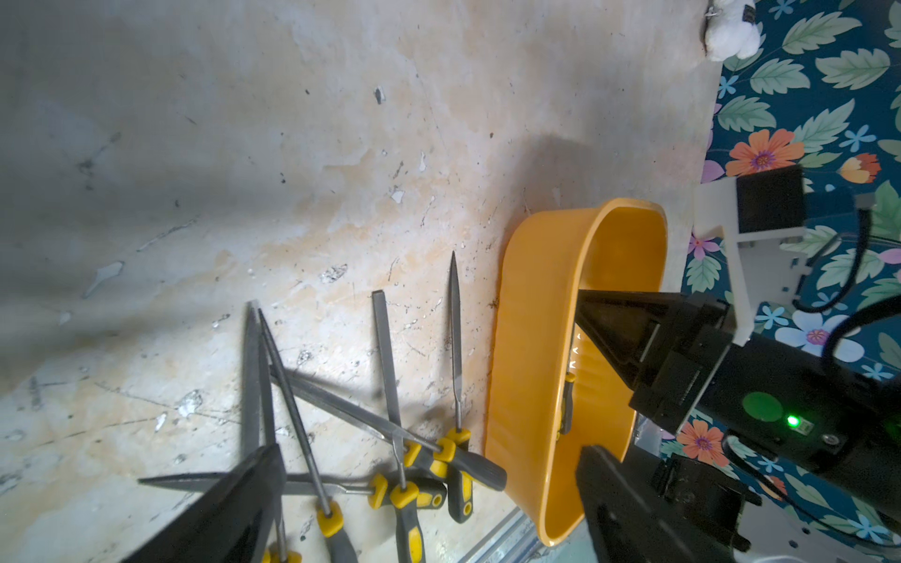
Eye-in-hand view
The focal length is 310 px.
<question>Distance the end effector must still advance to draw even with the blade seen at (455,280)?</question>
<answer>Estimated 5.1 inches.</answer>
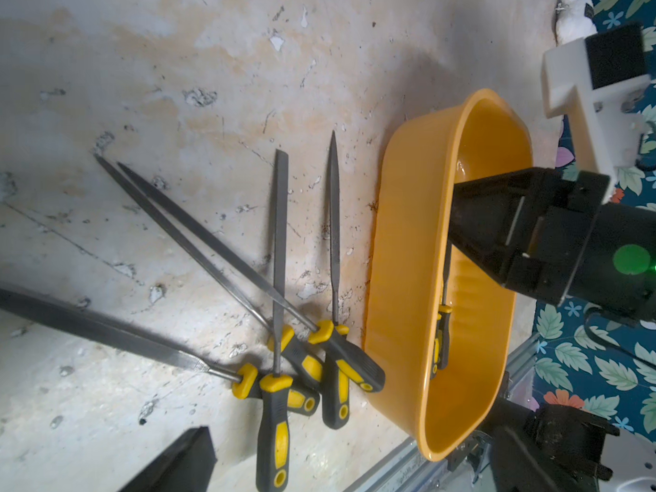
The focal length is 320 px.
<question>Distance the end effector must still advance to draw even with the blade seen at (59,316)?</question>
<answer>Estimated 1.3 inches.</answer>
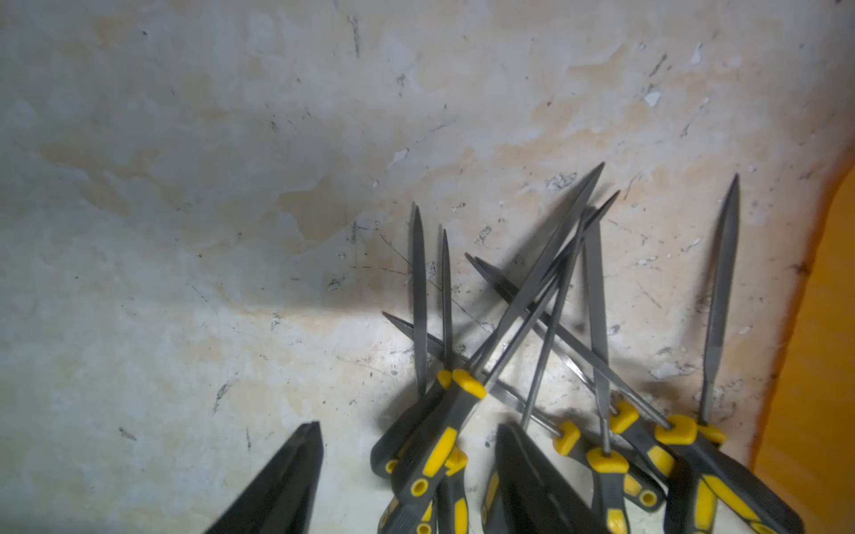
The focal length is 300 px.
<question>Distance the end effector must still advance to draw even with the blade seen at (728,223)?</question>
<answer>Estimated 3.1 inches.</answer>
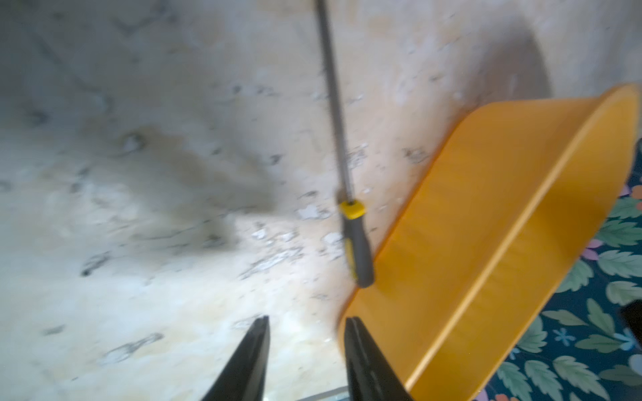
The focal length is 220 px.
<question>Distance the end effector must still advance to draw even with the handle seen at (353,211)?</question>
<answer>Estimated 2.3 inches.</answer>
